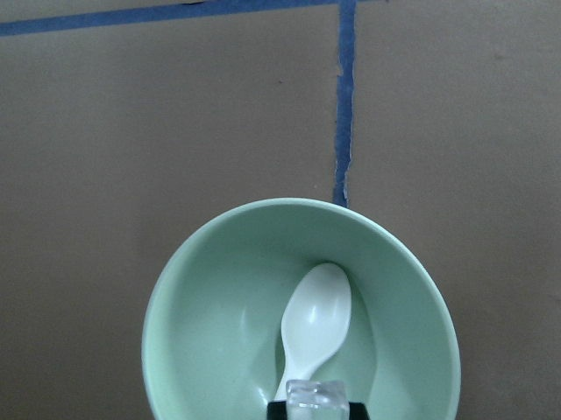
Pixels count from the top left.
(1) Would you say the point at (535,327) or the point at (120,165) is farther from the camera?
Solution: The point at (120,165)
(2) What's the depth to the point at (388,310), in centimeters?
Solution: ~19.7 cm
(3) What depth does the camera see the point at (226,402) at, in centimeters?
Solution: ~21.1 cm
(4) Compute the depth of the point at (161,395) in camera coordinates. Measure in centimeters.
Solution: ~19.2 cm
(5) Does the point at (374,253) sit beyond the 30 cm mark from the camera?
Solution: Nope
(6) What's the z-distance of the point at (259,178) from the camera, in centimeters?
Solution: ~23.3 cm
